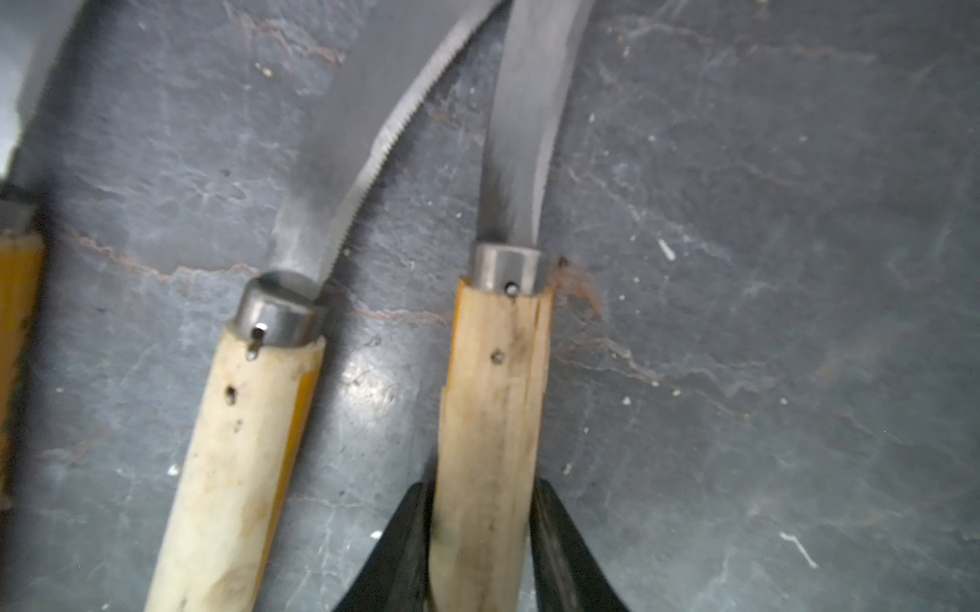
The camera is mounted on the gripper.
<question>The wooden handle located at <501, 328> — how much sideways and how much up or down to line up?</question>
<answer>right: 3mm, up: 54mm</answer>
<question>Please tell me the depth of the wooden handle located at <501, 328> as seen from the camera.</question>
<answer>68mm</answer>
